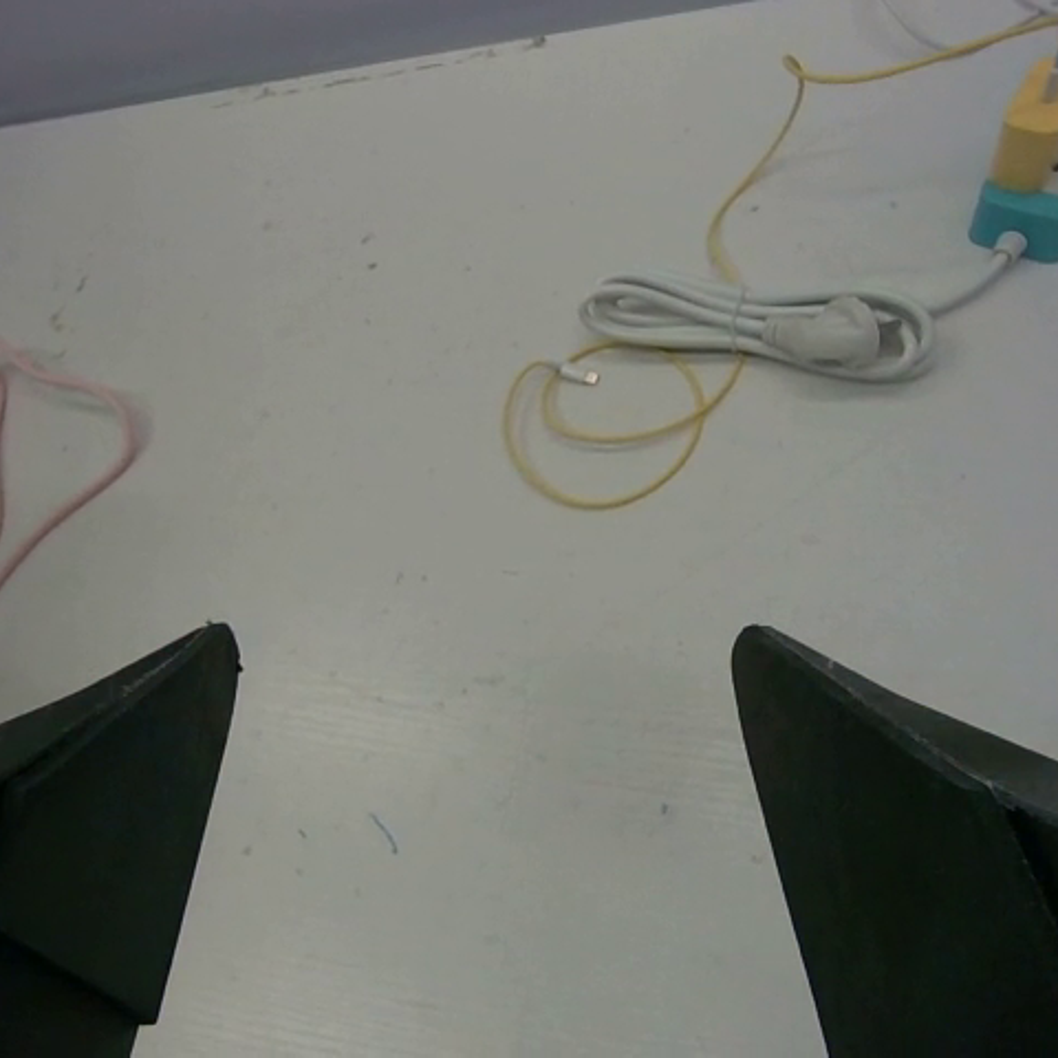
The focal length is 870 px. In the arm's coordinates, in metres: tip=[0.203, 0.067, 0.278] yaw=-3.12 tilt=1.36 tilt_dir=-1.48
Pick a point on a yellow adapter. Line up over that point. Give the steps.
Yellow adapter: pixel (1048, 106)
Going straight down, the gripper lands at: (677, 852)
Gap right in the image ≈ 0.209 m
Gap up in the image ≈ 0.307 m
Image right, in the arm's axes = (cos(yaw), sin(yaw)) = (cos(-3.12), sin(-3.12)) = (-1.000, -0.022)
Image up, in the arm's axes = (-sin(yaw), cos(yaw)) = (0.022, -1.000)
Move = gap right × image right + gap up × image up = 0.209 × (-1.000, -0.022) + 0.307 × (0.022, -1.000) = (-0.202, -0.312) m
Goal = tip + move = (0.203, 0.067) + (-0.202, -0.312) = (0.001, -0.245) m
Distance to move = √((-0.202)² + (-0.312)²) = 0.372 m
Lined up before the move (within 0.02 m)? 0.372 ≥ 0.02, so no
